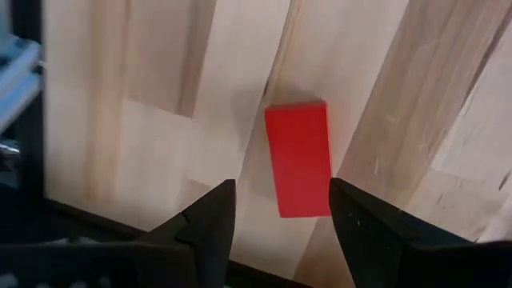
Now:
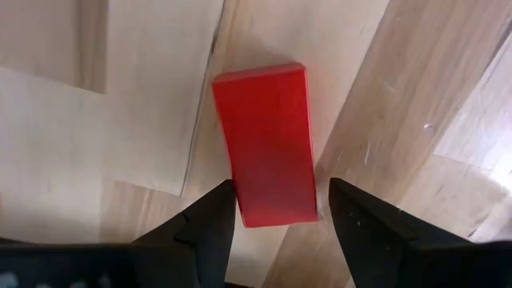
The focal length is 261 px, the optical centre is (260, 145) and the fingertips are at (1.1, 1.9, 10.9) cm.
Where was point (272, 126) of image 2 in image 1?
[303, 141]
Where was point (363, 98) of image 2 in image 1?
[370, 124]
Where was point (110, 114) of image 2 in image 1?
[193, 132]
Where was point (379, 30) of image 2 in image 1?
[378, 79]
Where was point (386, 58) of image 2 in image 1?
[385, 97]
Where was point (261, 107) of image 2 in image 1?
[296, 128]
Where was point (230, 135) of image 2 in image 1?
[273, 148]
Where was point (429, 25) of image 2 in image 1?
[414, 75]
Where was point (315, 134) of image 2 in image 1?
[334, 149]
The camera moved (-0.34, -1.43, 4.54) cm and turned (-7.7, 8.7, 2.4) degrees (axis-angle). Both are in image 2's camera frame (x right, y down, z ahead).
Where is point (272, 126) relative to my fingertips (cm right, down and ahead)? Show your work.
Match in image 1: (303, 141)
Lens distortion: small
Corrected for the turn = (303, 141) rotated by (7.7, -8.7, -2.4) degrees = (262, 105)
Shift in y = 105 - 126 = -21 px
Pixels from centre = 105 - 145 = -40 px
Depth = (focal length · move down - pixels from centre · move ahead) / shift = (261 · (-1.43) - (-40) · 4.54) / (-21) = (-373.23 - (-181.6)) / (-21) = -191.63 / (-21) = 9.1 cm
Right of the camera = (x - centre x) · depth / focal length = (272 - 260) · 9.1 / 261 = 0.4 cm
Down from the camera = (y - centre y) · depth / focal length = (126 - 145) · 9.1 / 261 = -0.7 cm
From the fingertips = (right, down, depth) - fingertips = (0.4, -0.7, 9.1) - (1.1, 1.9, 10.9) = (-0.7, -2.6, -1.8) cm
Would the fingertips close on that exact spot? no
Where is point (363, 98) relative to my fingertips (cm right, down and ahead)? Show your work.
Match in image 1: (370, 124)
Lens distortion: small
Corrected for the turn = (370, 124) rotated by (7.7, -8.7, -2.4) degrees = (326, 86)
Shift in x = 326 - 363 = -37 px
Pixels from centre = 326 - 260 = 66 px
Depth = (focal length · move right - pixels from centre · move ahead) / shift = (261 · (-0.34) - 66 · 4.54) / (-37) = (-88.74 - 299.64) / (-37) = -388.38 / (-37) = 10.5 cm
Right of the camera = (x - centre x) · depth / focal length = (363 - 260) · 10.5 / 261 = 4.1 cm
Down from the camera = (y - centre y) · depth / focal length = (98 - 145) · 10.5 / 261 = -1.9 cm
From the fingertips = (right, down, depth) - fingertips = (4.1, -1.9, 10.5) - (1.1, 1.9, 10.9) = (3.0, -3.8, -0.4) cm
Would the fingertips close on that exact spot? no
